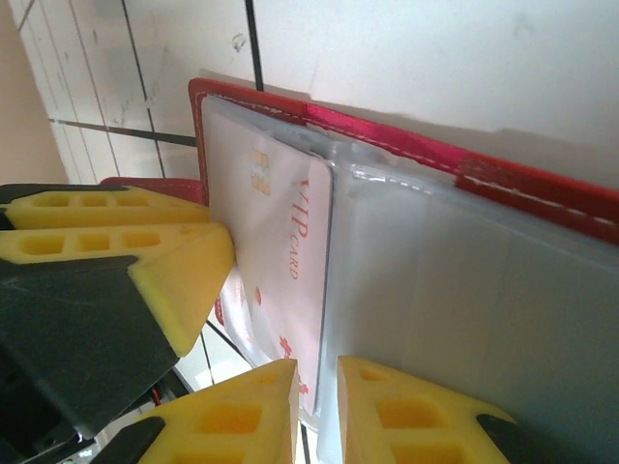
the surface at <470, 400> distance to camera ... 7 cm
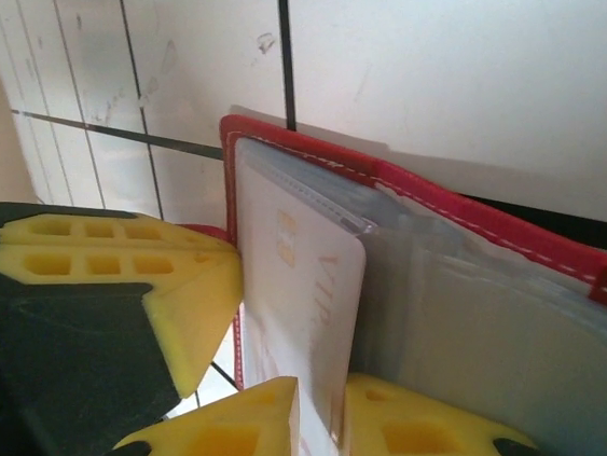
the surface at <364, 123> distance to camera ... 9 cm
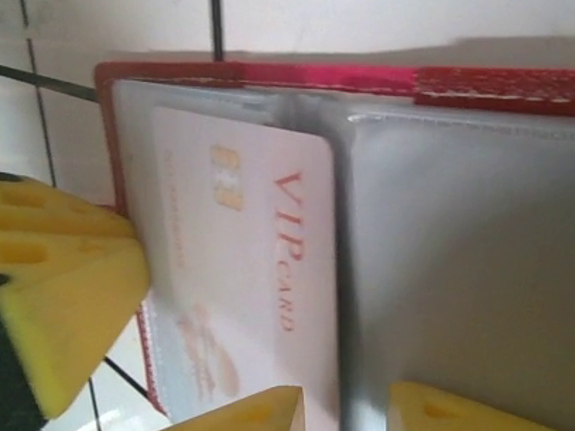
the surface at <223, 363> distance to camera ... 13 cm
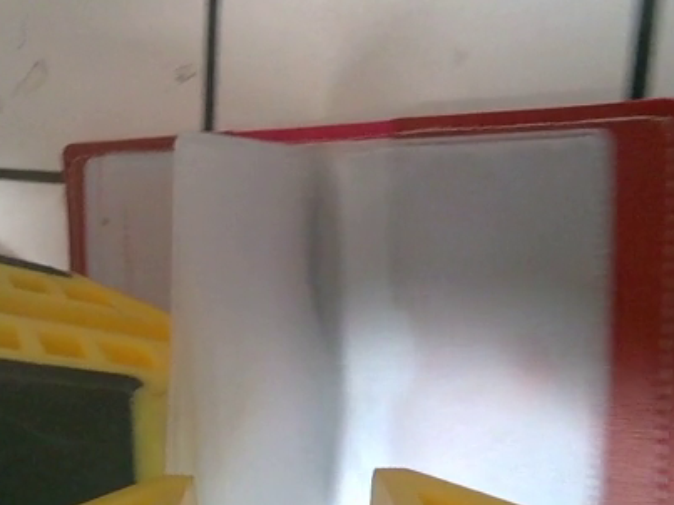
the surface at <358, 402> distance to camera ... 16 cm
